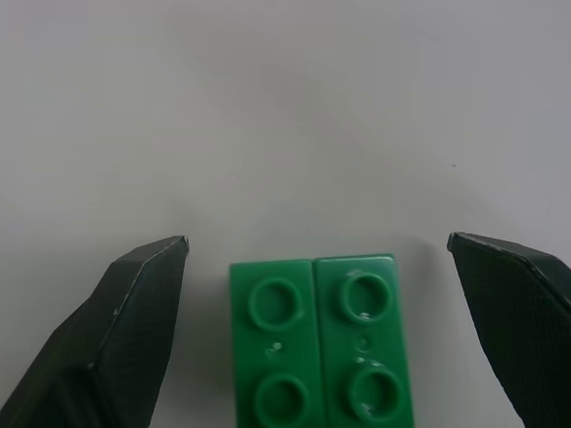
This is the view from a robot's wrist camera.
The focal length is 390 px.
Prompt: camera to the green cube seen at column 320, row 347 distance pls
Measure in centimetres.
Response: about 7.8 centimetres

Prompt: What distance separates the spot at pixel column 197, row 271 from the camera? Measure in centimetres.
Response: about 10.7 centimetres

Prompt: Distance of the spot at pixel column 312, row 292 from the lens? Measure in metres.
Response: about 0.079 metres

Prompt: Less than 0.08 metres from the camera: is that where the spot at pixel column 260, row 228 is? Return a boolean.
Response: false

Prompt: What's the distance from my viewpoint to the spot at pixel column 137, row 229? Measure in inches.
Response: about 4.3 inches

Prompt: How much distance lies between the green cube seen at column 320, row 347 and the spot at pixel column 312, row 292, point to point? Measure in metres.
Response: about 0.011 metres

